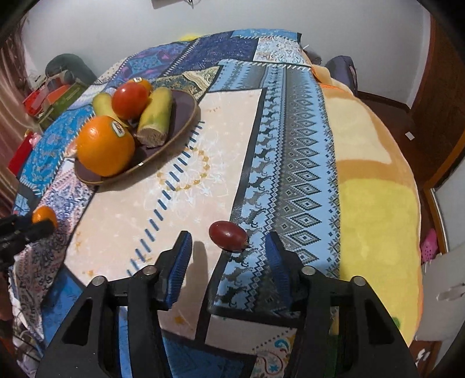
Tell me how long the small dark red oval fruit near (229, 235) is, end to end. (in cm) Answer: 3.0 cm
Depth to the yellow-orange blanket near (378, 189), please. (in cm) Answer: 12.8 cm
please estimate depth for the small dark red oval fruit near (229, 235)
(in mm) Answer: 118 mm
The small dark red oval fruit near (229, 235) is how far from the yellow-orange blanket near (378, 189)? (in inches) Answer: 5.8 in
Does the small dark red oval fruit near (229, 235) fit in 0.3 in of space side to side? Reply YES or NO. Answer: NO
